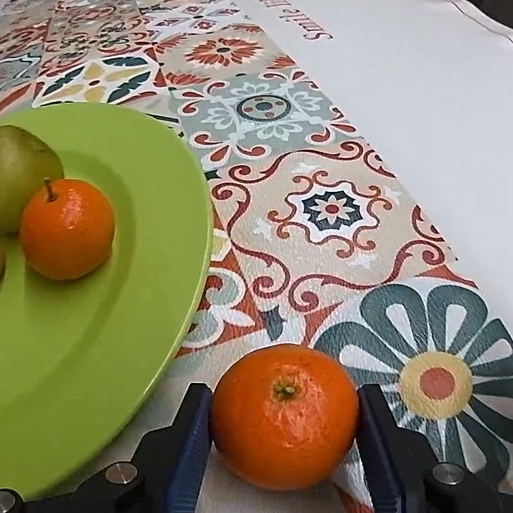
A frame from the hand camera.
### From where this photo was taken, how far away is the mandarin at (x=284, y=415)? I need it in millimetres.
~101 millimetres

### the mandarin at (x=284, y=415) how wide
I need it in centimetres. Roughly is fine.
~4 centimetres

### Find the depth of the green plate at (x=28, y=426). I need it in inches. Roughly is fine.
~5 inches

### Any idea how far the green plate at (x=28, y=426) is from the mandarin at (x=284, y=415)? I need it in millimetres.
~89 millimetres

